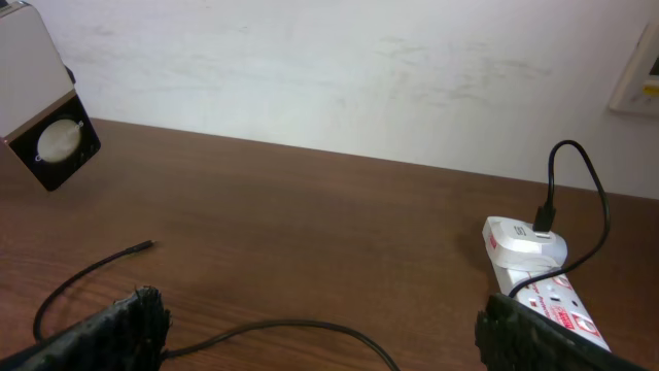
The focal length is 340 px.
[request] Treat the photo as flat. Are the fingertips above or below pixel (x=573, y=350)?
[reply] Above
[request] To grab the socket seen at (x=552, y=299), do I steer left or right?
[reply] right
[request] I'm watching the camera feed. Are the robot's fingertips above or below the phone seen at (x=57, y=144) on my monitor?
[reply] Below
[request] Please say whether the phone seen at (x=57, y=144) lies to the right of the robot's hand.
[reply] No
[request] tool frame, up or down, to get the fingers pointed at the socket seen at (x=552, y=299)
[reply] down
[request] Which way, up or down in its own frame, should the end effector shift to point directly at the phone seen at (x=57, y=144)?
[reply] down
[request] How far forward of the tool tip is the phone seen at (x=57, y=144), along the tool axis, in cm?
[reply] 21
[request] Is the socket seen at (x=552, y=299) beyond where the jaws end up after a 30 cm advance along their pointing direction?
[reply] No
